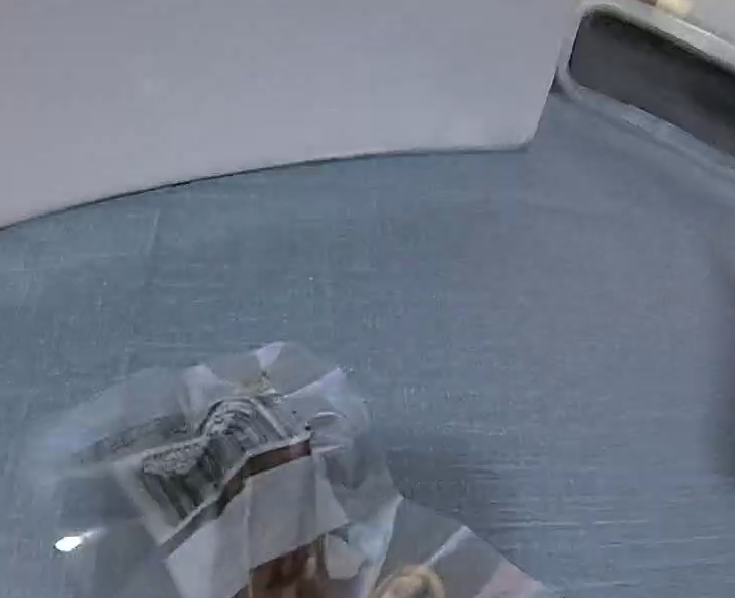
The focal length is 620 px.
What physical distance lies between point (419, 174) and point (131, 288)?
0.118 metres

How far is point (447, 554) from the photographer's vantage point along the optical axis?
0.123 meters

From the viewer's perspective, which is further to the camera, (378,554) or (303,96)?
(303,96)

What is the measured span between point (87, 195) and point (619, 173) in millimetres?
227

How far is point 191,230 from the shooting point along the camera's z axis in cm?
19.4

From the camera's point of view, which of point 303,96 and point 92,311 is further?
point 303,96

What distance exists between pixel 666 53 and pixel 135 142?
0.892 feet

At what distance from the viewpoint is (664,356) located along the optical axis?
0.184m

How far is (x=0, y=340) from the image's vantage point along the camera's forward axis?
0.152m

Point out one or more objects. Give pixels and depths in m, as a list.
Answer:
- white box [175, 60]: 0.181 m
- printed label [225, 454]: 0.122 m

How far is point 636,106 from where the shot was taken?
0.322 meters

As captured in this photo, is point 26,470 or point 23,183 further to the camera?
point 23,183

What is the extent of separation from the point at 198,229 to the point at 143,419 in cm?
7.6

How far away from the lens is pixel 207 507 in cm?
11.3

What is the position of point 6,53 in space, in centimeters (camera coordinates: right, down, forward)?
(-10.1, -8.0, 15.2)

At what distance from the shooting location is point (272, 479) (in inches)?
4.81

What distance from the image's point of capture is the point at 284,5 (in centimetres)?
18.5

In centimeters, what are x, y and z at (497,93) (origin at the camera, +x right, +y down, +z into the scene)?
(5.3, -8.7, 24.5)
